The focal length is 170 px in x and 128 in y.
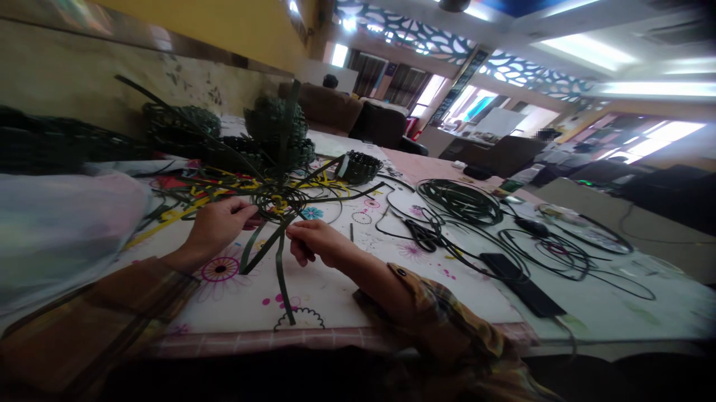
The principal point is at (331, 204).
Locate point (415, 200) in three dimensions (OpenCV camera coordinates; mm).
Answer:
(301, -19, 623)

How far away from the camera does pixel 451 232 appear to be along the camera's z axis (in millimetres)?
501

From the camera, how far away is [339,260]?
23.6 centimetres

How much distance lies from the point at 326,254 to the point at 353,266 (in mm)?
42

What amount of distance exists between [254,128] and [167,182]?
11.27 inches

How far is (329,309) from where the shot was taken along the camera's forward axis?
261mm

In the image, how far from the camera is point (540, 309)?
346 mm

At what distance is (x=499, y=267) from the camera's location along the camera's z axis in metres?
0.42

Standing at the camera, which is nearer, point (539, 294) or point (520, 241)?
point (539, 294)

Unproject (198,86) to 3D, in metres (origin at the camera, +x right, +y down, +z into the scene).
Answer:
(-0.543, -0.642, 0.710)

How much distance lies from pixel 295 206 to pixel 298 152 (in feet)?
1.06

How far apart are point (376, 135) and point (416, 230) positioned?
1.50 metres

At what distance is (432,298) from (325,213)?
301mm

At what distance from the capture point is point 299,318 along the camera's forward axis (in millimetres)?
244

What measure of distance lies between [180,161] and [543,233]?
3.959 ft

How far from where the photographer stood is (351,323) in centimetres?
25.1

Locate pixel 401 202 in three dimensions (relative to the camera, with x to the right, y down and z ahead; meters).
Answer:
(0.237, -0.008, 0.584)

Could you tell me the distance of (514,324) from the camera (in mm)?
311

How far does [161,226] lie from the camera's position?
322 millimetres
